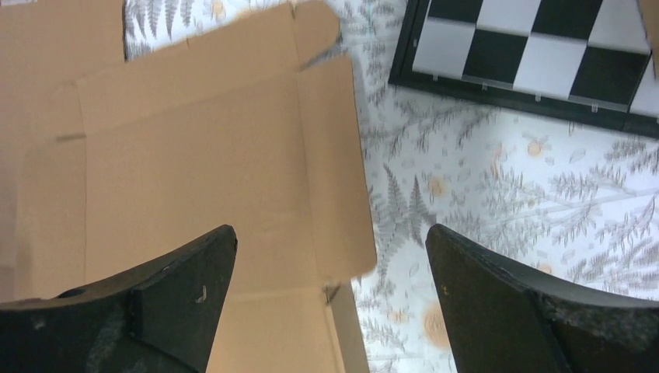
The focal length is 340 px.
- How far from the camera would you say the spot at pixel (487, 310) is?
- 9.1 cm
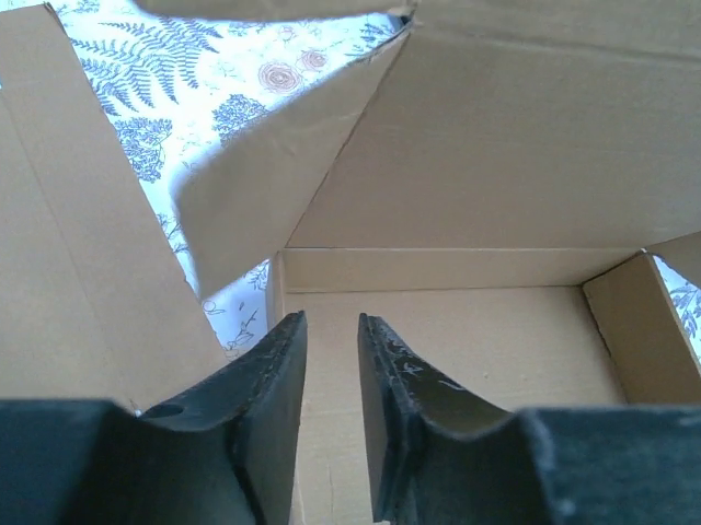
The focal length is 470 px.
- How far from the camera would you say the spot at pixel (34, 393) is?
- 25.0 cm
